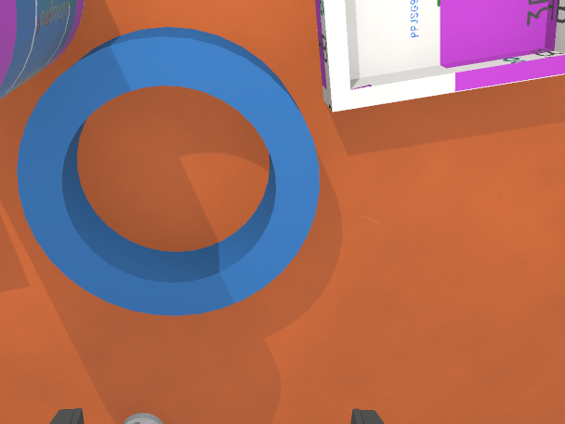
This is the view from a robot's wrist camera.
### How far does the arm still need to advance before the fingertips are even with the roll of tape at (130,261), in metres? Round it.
Around 0.09 metres.

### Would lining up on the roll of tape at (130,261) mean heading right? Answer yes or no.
No.

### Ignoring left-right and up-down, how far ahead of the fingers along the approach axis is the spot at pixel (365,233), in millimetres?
Around 103 millimetres.

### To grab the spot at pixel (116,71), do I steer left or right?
Left.

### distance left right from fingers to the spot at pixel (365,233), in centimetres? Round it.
Right by 6 centimetres.

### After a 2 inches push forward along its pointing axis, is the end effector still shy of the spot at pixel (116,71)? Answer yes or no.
Yes.

